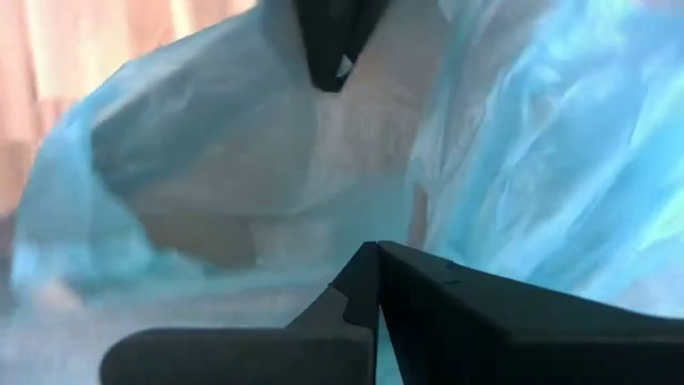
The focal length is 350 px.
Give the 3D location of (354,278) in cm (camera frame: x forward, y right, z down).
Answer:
(7.9, 0.2, 1.9)

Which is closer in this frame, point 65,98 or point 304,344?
point 304,344

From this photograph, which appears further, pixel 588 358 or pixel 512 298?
pixel 512 298

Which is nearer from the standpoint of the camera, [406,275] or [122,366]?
[122,366]

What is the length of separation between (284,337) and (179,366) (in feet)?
0.04

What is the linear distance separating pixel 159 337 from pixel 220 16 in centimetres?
41.3

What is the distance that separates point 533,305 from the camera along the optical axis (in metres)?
0.05

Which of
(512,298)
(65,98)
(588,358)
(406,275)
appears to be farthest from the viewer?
(65,98)

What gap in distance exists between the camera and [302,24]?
0.15 metres

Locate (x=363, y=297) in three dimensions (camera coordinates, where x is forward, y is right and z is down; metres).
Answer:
(0.070, 0.004, 0.021)

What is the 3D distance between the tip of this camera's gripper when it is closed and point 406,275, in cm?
2.8

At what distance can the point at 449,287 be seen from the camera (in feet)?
0.20

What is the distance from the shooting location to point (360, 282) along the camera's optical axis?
7.6 centimetres

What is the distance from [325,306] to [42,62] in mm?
424

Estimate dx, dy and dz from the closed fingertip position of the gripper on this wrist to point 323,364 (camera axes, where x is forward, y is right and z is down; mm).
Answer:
(-73, -13, -1)

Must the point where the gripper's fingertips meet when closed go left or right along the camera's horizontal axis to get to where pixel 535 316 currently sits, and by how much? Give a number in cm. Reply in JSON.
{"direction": "right", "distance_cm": 1.7}

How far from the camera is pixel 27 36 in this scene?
0.34 meters

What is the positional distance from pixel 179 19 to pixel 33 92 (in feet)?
0.51

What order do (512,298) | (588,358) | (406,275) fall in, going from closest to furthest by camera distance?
(588,358), (512,298), (406,275)

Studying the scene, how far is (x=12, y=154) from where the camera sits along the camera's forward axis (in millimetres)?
322

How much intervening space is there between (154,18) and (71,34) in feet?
0.26

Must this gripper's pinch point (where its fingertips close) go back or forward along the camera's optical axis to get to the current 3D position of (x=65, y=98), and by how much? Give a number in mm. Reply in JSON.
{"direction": "forward", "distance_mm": 227}

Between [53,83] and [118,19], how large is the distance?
0.09 m

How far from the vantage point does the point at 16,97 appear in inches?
12.89

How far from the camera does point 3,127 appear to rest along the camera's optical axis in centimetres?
32.3

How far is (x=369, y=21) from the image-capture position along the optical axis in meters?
0.15

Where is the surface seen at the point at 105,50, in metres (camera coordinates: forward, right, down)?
(0.348, -0.242, -0.146)
